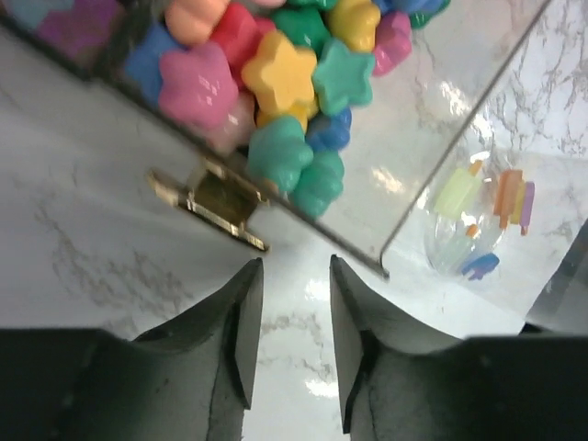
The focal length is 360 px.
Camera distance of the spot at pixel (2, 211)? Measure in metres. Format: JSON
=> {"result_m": 0.105}
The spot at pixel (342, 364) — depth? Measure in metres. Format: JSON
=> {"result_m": 0.120}
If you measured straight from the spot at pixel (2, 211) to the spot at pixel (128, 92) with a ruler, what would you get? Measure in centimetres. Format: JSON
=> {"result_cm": 5.1}
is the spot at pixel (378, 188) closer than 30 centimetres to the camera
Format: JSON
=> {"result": true}
